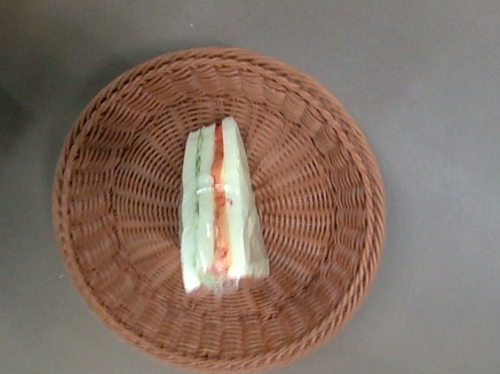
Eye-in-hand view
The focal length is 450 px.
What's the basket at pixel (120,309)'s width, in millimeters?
It measures about 290 mm.
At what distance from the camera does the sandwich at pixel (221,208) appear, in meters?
About 0.356 m.
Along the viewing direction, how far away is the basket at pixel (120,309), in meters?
Approximately 0.423 m.
